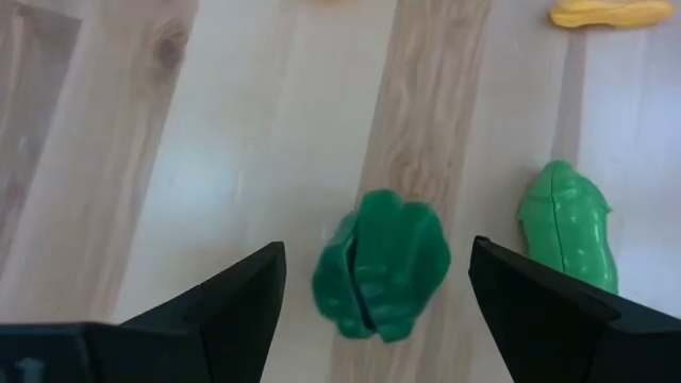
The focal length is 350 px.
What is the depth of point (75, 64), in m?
0.14
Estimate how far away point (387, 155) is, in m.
0.16
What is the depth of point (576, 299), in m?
0.07
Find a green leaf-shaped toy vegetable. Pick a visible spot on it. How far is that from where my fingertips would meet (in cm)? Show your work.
Where the fingertips would meet: pixel (375, 255), depth ≈ 11.0 cm
Green leaf-shaped toy vegetable: pixel (384, 261), depth ≈ 10.7 cm
Ahead = object depth - fingertip depth = 10.7 - 11.0 = -0.3 cm
Right of the fingertips ≈ 0.3 cm
Down from the fingertips ≈ 0.1 cm
Total distance = √(ahead² + right² + down²) = √((-0.3)² + 0.3² + 0.1²) = 0.4 cm
